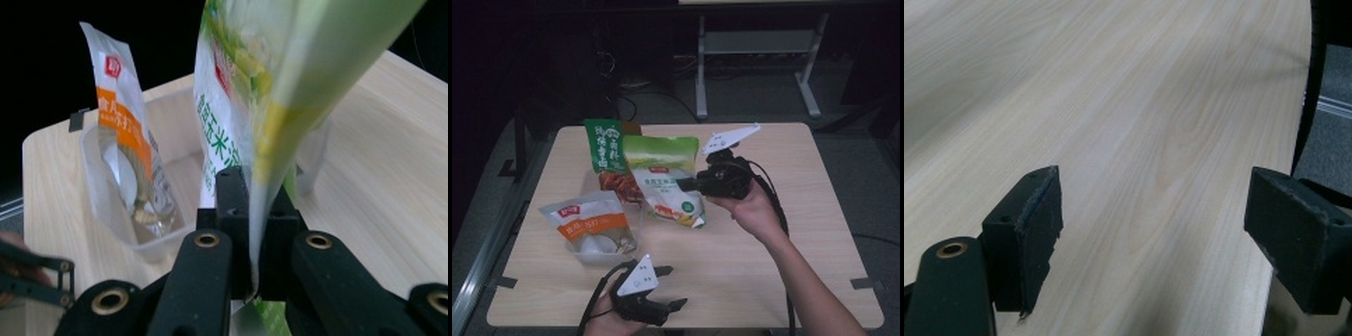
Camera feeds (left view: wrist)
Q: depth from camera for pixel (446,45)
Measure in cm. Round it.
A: It's roughly 120 cm from the lens.
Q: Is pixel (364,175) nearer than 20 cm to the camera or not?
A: No
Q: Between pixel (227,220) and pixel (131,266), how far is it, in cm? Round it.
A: My estimate is 27 cm.
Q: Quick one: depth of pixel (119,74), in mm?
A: Depth: 271 mm.
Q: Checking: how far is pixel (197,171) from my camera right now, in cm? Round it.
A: About 39 cm.
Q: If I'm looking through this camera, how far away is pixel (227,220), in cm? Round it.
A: Around 8 cm.
